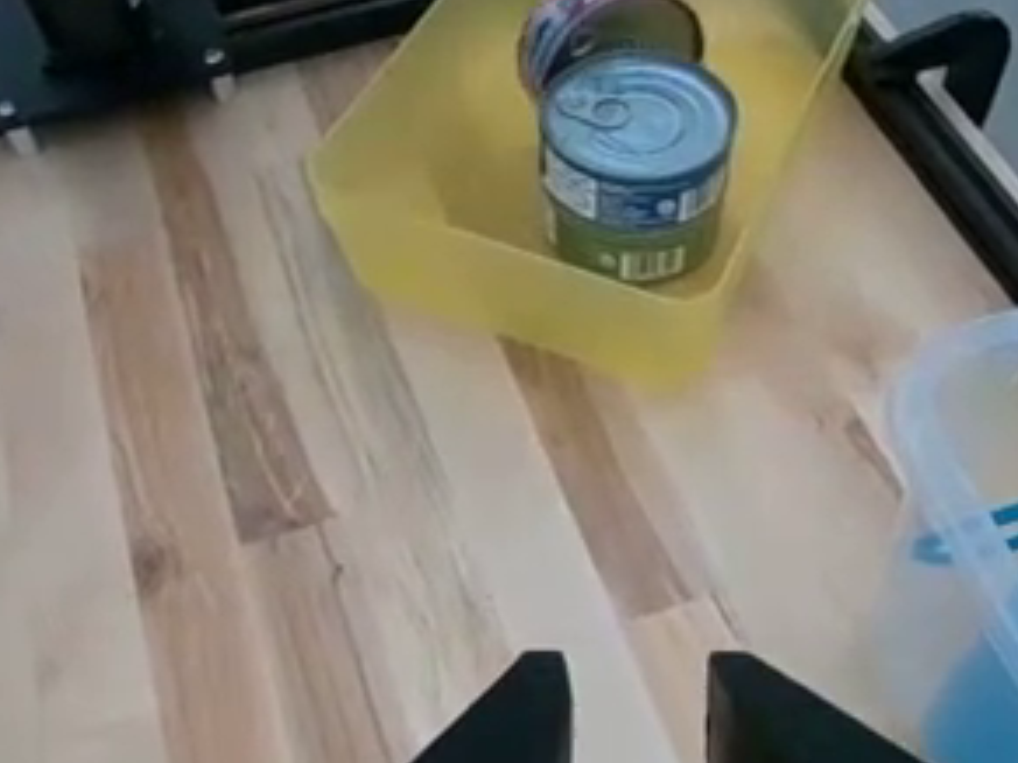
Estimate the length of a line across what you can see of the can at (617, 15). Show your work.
Physical size ≈ 7.6 cm
Edges: (518, 39), (681, 0)
Size in pixels = sqrt((681 - 518)^2 + (39 - 0)^2) = 168 px
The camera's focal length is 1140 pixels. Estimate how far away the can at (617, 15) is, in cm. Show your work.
Distance = focal length * physical size / size in pixels = 1140 * 7.6 / 168 = 51.6 cm
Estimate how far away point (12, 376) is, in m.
0.512
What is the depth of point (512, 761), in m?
0.080
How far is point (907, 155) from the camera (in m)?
0.569
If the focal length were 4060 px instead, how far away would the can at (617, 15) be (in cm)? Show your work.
Distance = focal length * physical size / size in pixels = 4060 * 7.6 / 168 = 183.7 cm
